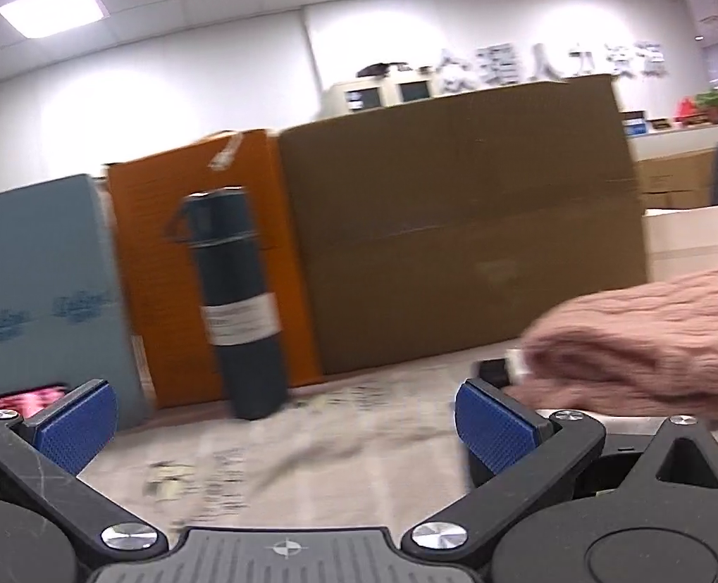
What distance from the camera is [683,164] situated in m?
2.233

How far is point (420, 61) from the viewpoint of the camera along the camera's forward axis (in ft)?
13.266

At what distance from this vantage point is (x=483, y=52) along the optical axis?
4134 mm

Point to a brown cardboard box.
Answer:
[463,227]

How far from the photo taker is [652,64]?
446.6 cm

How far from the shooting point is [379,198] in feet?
1.827

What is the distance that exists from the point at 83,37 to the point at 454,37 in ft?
9.992

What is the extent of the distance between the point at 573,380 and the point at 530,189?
0.326 meters

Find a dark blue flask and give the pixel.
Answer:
(242,311)

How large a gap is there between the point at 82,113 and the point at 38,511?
431.5 centimetres

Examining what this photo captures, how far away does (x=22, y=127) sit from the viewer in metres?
3.416

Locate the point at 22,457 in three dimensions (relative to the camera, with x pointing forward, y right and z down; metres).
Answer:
(0.067, -0.052, 0.027)

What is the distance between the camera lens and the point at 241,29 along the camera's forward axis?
377.0 centimetres

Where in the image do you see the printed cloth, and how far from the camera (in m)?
(301, 466), 0.333 m

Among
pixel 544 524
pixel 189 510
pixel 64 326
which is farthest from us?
pixel 64 326

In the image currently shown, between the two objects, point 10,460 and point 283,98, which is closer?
point 10,460

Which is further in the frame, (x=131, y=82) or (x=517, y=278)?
(x=131, y=82)

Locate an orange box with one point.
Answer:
(189, 269)

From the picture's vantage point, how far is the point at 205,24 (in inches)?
146.04

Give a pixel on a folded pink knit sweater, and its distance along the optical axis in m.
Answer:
(689, 346), 0.228 m

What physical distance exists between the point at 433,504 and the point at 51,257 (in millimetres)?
427

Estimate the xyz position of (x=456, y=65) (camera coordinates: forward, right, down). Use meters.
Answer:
(4.105, 0.875, -1.878)
